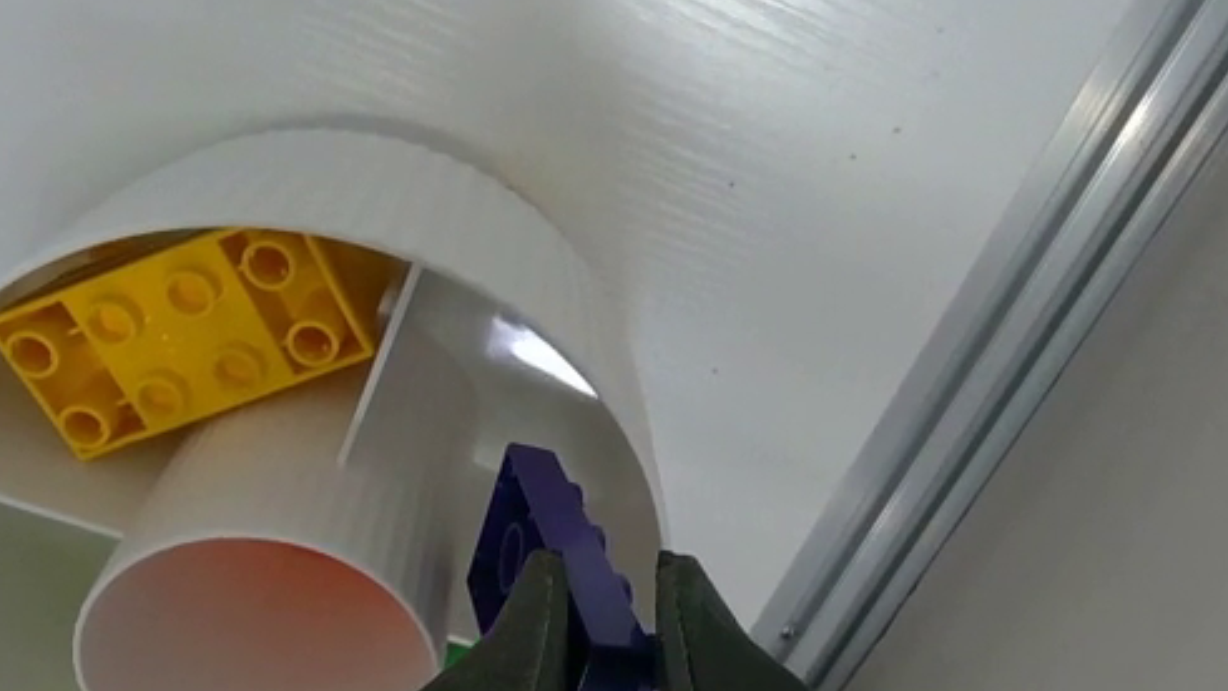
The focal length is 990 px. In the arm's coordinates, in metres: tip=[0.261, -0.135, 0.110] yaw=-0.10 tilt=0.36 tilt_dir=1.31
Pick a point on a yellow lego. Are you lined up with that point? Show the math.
Yellow lego: pixel (139, 348)
Where the gripper would land: (615, 578)
Offset right in the picture ≈ -0.085 m
Offset up in the picture ≈ 0.018 m
Picture right, in the arm's axes = (cos(yaw), sin(yaw)) = (cos(-0.10), sin(-0.10)) = (0.995, -0.100)
Picture up, in the arm's axes = (-sin(yaw), cos(yaw)) = (0.100, 0.995)
Move = offset right × picture right + offset up × picture up = -0.085 × (0.995, -0.100) + 0.018 × (0.100, 0.995) = (-0.083, 0.026) m
New position = tip + move = (0.261, -0.135) + (-0.083, 0.026) = (0.178, -0.109) m
Distance to move = √((-0.083)² + 0.026²) = 0.087 m
Lined up (within 0.02 m)? 0.087 ≥ 0.02, so no
